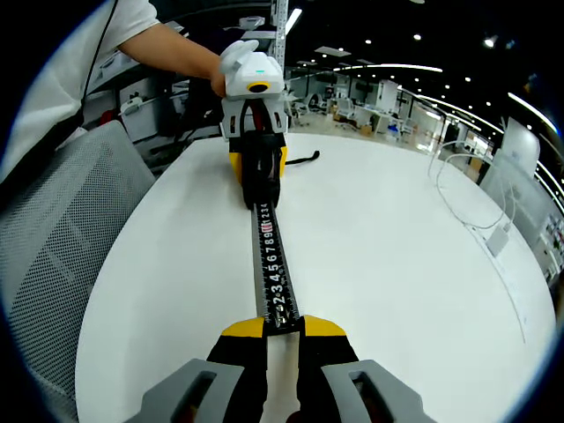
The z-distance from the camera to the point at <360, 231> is 20.4 centimeters.
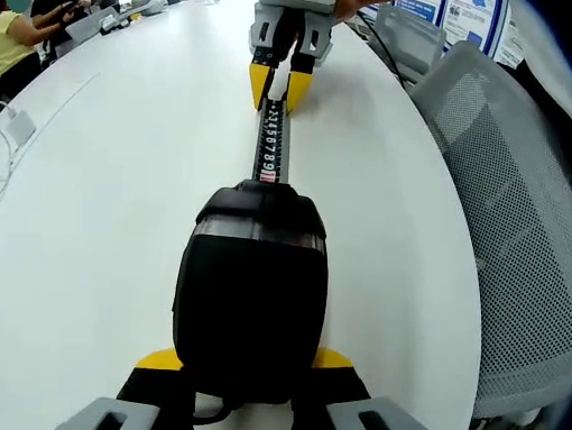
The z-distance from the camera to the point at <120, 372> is 9.8 centimeters.
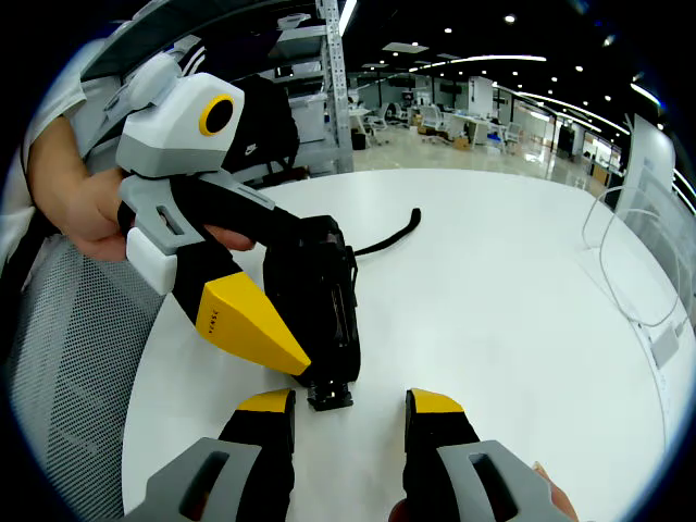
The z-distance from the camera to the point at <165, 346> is 16.6 centimeters.
